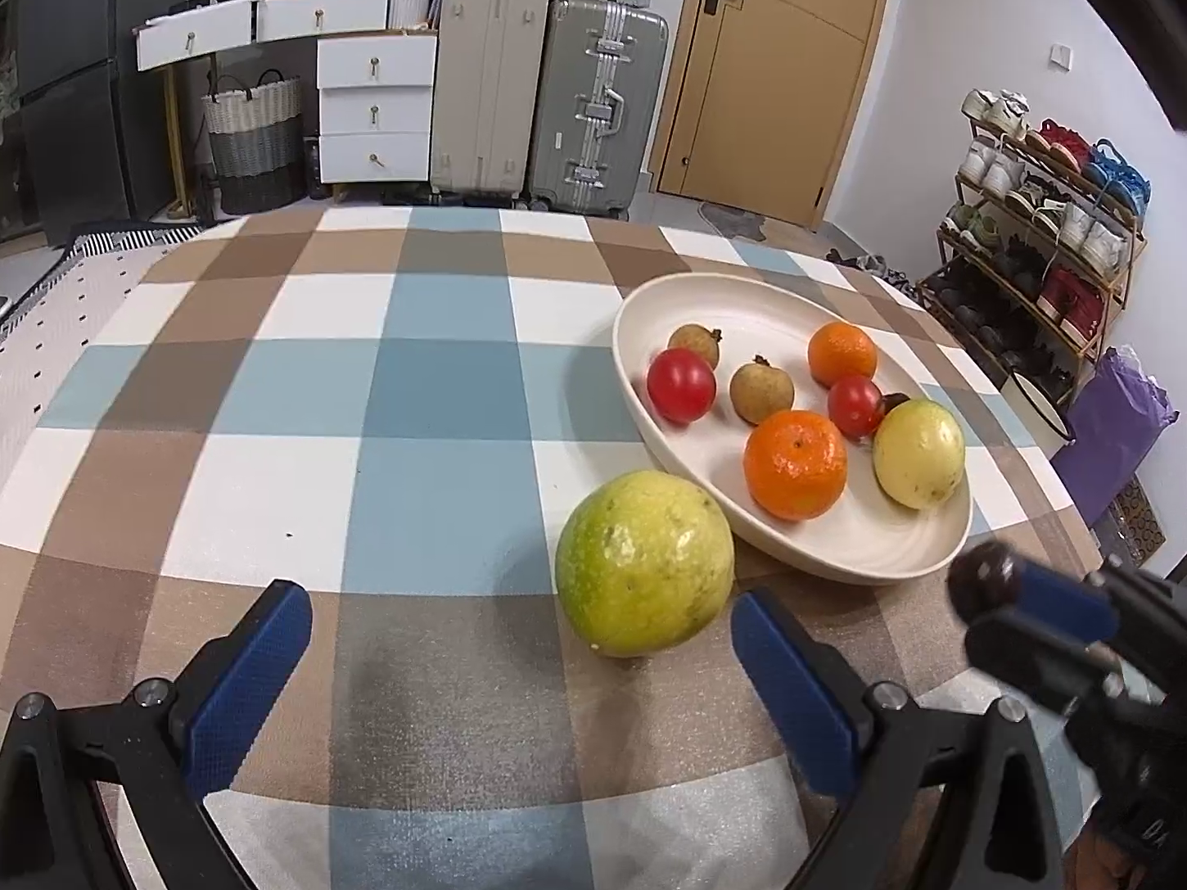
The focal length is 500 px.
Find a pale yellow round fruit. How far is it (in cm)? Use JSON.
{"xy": [919, 454], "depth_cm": 16.4}
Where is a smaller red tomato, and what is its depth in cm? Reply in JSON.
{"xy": [855, 407], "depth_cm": 20.2}
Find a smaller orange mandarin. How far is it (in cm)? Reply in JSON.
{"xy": [843, 354], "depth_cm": 21.8}
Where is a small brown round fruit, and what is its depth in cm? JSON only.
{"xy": [696, 343], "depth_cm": 21.2}
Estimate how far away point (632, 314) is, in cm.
22.5
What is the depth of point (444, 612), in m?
0.142
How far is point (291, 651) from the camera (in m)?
0.094
